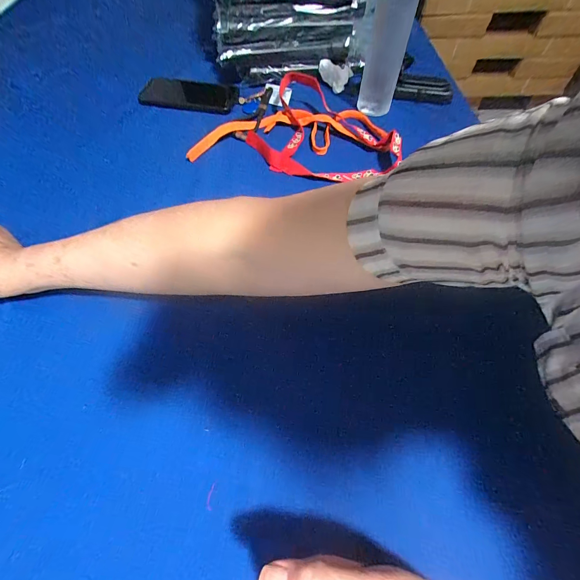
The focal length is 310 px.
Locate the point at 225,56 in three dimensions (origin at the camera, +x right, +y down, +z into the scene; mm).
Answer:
(-112, -407, 538)

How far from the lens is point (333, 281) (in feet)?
0.803

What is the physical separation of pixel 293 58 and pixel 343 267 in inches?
21.07

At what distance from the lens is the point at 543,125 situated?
0.160m

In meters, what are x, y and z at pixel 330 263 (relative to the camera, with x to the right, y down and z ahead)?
(0.031, -0.020, 0.233)

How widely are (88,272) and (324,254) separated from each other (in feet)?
0.716

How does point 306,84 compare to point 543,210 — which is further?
point 306,84

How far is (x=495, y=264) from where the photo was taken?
0.193 metres

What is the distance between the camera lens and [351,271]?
0.231 metres

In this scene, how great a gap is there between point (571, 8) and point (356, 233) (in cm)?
261.2

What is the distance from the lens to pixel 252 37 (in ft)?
1.791

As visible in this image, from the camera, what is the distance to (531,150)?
0.157 meters

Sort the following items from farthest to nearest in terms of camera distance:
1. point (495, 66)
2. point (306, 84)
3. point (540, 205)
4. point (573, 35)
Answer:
point (573, 35), point (306, 84), point (495, 66), point (540, 205)

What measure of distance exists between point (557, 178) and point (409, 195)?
6.8 cm

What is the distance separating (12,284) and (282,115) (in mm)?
432

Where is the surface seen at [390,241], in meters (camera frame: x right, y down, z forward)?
(0.064, -0.031, 0.198)

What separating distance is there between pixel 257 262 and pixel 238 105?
42.4 centimetres

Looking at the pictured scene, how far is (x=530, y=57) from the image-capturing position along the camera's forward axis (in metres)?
1.797

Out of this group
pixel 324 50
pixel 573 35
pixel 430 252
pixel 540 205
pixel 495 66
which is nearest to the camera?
pixel 540 205

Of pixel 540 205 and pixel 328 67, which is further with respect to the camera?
pixel 328 67

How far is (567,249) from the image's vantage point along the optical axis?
0.153 m

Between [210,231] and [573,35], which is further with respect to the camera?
[573,35]

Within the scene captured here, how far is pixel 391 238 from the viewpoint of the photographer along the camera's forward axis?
197 millimetres
